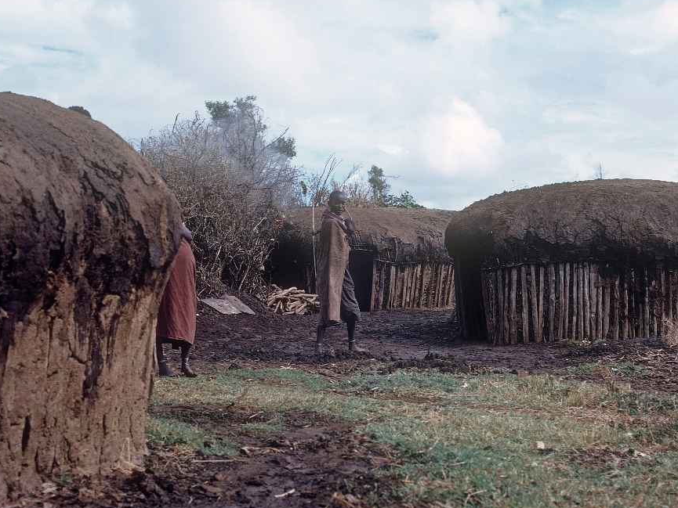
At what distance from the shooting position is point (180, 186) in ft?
49.7

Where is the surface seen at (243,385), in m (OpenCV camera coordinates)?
(-0.79, 1.09, 6.95)

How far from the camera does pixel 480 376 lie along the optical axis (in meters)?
7.69

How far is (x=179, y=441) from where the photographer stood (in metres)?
4.34

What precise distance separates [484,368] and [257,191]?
383 inches

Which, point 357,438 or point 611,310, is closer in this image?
point 357,438

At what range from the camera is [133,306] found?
149 inches

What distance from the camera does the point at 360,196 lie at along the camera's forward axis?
2438 centimetres

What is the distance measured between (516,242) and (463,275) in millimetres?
1519

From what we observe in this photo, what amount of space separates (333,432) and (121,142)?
80.7 inches

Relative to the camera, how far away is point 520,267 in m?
11.2

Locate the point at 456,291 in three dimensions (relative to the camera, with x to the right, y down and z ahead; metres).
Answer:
(1.78, 0.57, 12.75)

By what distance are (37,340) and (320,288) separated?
6256 millimetres

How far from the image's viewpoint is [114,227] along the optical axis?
360cm

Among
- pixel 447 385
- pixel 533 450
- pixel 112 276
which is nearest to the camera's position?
pixel 112 276

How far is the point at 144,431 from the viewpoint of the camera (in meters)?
3.99

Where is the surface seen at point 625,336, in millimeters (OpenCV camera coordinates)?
(3732, 1081, 10918)

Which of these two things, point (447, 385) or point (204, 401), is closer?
point (204, 401)

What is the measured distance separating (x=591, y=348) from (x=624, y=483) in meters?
6.07

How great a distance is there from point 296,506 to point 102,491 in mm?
811

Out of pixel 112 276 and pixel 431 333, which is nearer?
pixel 112 276

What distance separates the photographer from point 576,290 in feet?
35.9

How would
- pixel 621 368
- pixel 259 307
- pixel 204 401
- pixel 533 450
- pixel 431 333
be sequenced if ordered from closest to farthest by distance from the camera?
pixel 533 450, pixel 204 401, pixel 621 368, pixel 431 333, pixel 259 307
